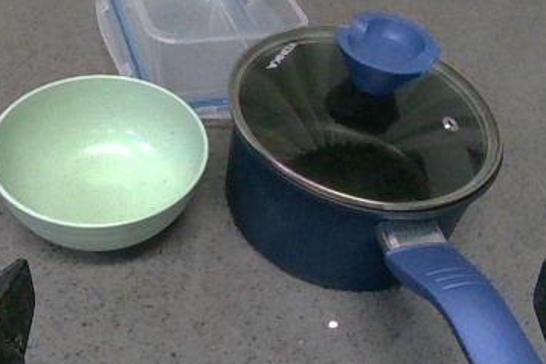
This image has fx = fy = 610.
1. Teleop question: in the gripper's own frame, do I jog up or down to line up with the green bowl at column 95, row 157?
down
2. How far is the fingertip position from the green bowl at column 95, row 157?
34.0 centimetres
